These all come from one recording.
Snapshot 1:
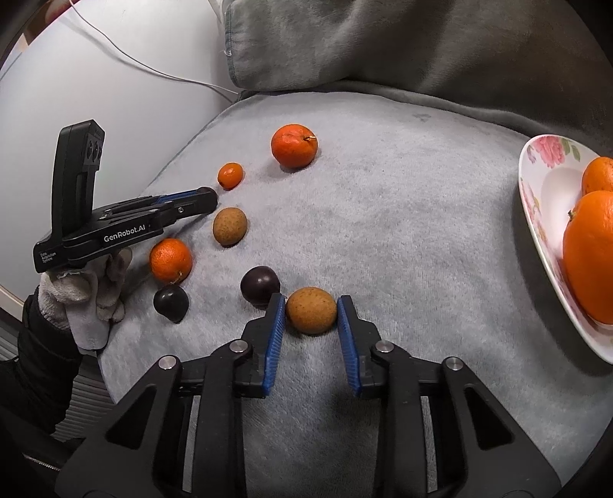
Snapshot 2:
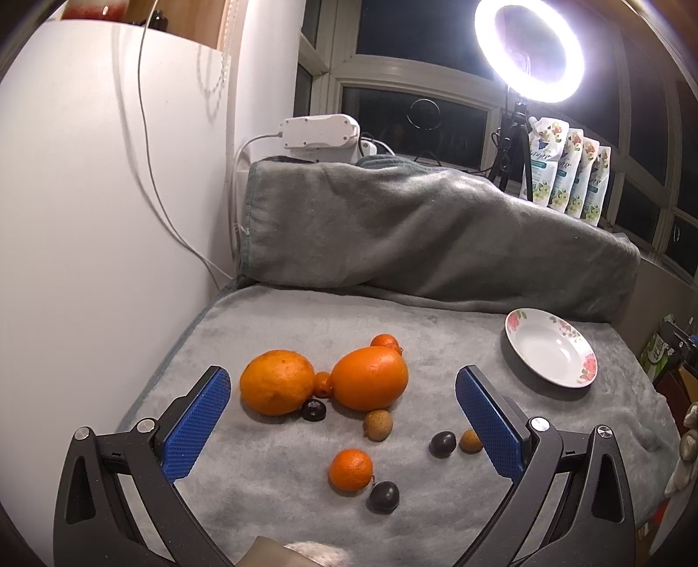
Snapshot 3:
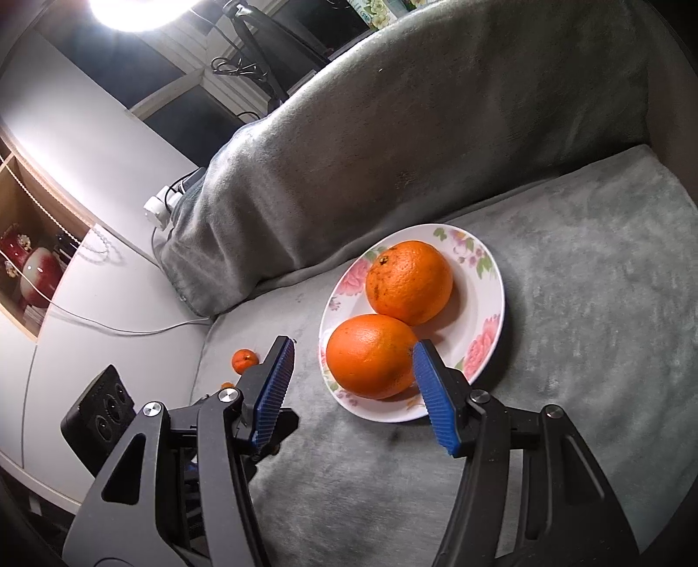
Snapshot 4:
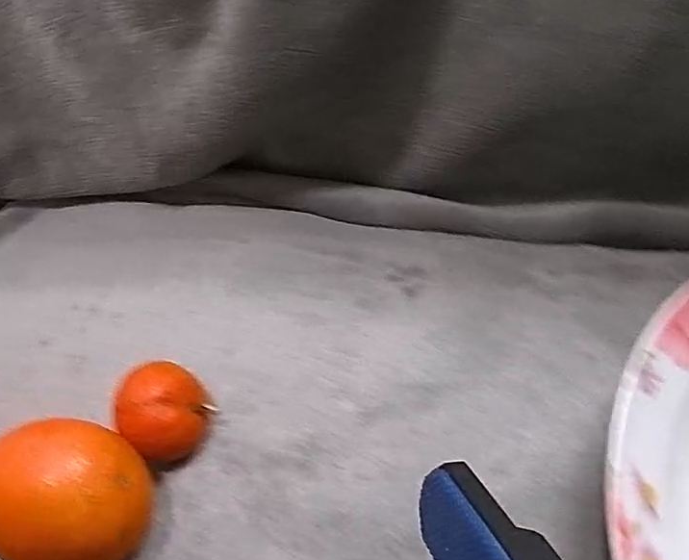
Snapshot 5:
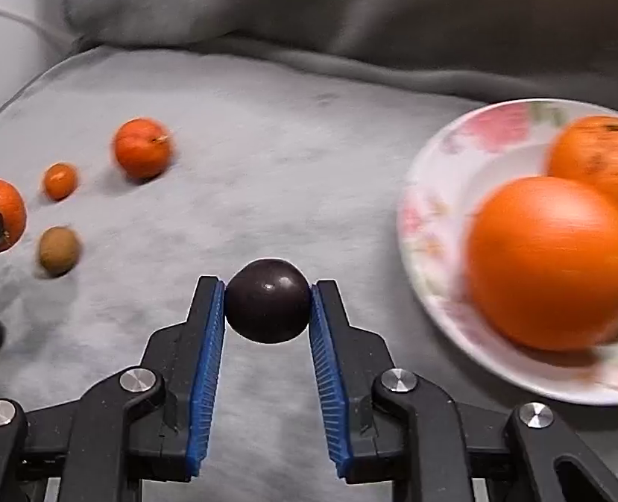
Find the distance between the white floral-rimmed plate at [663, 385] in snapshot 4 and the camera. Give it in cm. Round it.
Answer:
19 centimeters
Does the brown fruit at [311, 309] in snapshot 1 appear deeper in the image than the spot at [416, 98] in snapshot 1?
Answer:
nope
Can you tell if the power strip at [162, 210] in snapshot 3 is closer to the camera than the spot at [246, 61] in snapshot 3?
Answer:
nope
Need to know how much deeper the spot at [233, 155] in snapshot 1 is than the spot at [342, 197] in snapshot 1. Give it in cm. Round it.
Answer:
9 centimeters
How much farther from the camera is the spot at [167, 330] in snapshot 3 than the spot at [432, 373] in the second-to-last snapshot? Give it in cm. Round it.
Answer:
26 centimeters
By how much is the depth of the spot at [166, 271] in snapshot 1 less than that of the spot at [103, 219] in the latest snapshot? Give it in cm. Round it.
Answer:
12 centimeters
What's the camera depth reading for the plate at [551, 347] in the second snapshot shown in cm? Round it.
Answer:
33 centimeters
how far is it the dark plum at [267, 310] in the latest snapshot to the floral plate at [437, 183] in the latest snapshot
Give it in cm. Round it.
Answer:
14 centimeters
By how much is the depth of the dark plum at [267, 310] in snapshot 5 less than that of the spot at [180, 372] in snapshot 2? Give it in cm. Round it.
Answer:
14 centimeters
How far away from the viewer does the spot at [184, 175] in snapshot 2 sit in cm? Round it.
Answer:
27 centimeters
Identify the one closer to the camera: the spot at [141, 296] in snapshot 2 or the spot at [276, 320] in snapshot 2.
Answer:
the spot at [141, 296] in snapshot 2
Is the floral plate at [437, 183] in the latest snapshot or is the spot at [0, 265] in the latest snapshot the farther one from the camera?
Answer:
the spot at [0, 265] in the latest snapshot
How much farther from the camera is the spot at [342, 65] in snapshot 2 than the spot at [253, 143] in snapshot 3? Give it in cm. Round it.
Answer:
56 centimeters
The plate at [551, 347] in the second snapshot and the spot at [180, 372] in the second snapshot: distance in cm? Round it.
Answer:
53 centimeters
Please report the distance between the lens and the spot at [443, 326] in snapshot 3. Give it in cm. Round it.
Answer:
21 centimeters
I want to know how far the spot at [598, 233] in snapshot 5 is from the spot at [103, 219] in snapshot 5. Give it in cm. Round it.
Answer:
27 centimeters
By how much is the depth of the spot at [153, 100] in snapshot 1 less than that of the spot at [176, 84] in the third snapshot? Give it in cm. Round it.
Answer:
35 centimeters
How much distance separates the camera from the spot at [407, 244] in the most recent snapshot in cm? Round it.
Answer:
20 centimeters
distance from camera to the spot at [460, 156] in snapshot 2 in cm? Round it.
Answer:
101 centimeters
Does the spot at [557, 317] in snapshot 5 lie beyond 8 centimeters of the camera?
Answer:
yep
